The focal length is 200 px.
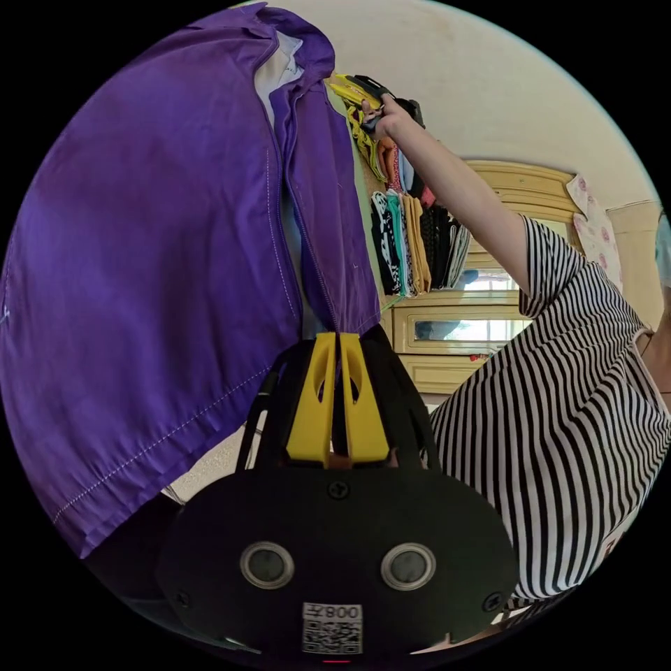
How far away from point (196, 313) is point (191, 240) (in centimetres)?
4.6

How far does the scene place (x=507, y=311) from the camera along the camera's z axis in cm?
111.9

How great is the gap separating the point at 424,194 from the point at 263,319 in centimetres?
102.2

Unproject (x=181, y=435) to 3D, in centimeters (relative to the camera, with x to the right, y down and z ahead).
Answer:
(-8.9, 5.4, 8.2)

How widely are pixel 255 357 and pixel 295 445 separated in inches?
3.62

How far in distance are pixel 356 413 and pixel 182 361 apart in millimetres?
97

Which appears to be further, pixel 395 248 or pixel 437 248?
pixel 437 248

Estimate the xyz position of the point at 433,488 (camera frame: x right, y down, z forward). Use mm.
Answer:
(29, 44, 44)

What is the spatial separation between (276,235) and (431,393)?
166.9cm

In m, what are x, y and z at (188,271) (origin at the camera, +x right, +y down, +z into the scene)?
(-0.089, -0.041, 0.091)

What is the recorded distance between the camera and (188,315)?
0.307 feet

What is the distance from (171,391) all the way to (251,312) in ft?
0.260

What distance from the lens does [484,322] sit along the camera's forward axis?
120.7cm

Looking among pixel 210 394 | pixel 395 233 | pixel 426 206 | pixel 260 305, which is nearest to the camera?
pixel 210 394

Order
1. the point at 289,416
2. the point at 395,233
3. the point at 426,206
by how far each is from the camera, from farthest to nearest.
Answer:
the point at 426,206, the point at 395,233, the point at 289,416

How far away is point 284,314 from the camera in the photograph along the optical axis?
166 mm

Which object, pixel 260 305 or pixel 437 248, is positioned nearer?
pixel 260 305

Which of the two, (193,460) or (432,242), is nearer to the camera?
(193,460)

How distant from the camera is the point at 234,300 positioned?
0.125 meters

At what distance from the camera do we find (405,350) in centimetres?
151.0

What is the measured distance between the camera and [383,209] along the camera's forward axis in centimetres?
52.1

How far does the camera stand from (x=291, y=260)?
0.169 meters

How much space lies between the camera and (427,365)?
146.1cm
